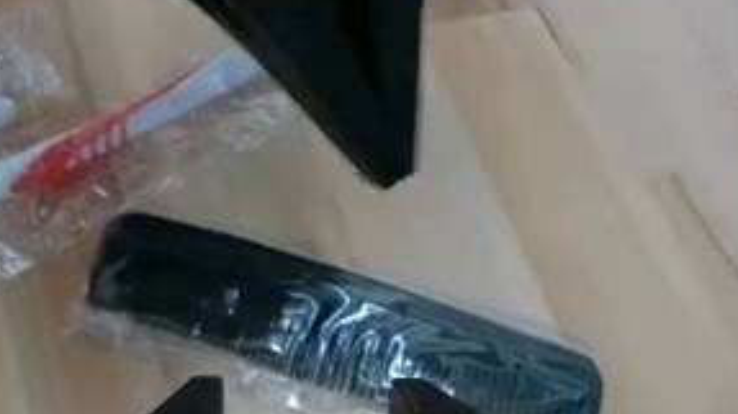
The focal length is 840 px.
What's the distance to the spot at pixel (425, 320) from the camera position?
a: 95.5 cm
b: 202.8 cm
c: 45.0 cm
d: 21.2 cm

d

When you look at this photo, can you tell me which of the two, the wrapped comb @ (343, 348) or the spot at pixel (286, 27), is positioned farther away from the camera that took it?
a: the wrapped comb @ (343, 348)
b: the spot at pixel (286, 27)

a

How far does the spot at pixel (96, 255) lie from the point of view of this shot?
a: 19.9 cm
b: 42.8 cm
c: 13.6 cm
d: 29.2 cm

a

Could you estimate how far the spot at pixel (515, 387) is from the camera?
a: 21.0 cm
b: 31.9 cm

a

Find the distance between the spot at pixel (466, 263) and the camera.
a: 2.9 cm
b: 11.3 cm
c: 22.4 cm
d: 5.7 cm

c

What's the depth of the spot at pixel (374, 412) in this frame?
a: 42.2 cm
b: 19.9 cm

b

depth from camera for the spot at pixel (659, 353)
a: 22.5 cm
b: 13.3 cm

a

